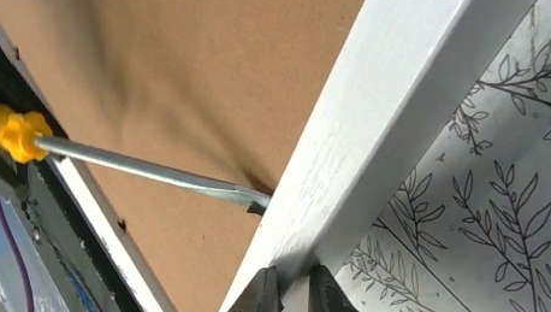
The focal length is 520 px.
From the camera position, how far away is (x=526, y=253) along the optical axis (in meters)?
0.11

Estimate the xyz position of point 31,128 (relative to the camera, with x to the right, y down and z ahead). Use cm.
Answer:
(-8.3, -0.9, 18.3)

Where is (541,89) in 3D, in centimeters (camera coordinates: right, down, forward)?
(5.2, -1.3, 10.1)

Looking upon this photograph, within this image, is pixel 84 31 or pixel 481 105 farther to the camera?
pixel 84 31

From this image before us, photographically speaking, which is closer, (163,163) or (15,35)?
(163,163)

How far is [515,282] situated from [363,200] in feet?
0.13

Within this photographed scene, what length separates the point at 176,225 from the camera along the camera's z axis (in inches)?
7.80

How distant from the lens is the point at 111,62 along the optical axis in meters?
0.20

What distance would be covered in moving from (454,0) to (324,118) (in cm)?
3.6

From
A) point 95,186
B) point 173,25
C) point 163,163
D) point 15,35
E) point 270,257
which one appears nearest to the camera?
point 270,257

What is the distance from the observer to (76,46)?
0.741 ft

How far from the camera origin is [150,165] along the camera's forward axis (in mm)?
163

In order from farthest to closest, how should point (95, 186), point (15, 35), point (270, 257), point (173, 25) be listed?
point (15, 35), point (95, 186), point (173, 25), point (270, 257)

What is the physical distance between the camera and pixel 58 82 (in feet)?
0.84

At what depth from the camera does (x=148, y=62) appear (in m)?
0.18

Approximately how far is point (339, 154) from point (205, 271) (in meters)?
0.10

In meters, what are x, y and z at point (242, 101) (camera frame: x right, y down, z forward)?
(-0.009, -0.014, 0.146)

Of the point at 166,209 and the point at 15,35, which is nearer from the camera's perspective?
the point at 166,209

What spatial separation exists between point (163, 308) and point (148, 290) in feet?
0.04

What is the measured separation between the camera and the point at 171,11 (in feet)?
0.53

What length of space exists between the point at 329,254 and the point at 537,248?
2.08 inches

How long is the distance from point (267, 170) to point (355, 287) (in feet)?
0.16

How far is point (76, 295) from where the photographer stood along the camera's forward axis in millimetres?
423
